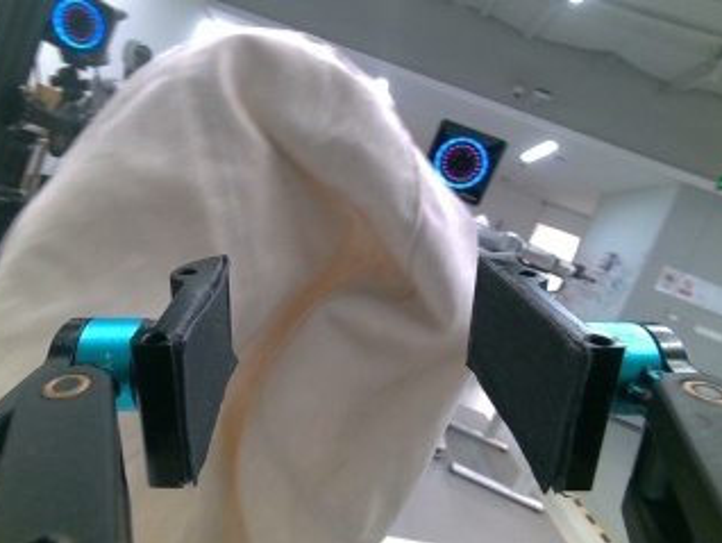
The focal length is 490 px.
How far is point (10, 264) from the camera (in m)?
0.158
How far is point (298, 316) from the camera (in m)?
0.187
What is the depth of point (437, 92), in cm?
481.8
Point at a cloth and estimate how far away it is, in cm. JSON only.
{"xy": [278, 282], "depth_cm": 17.8}
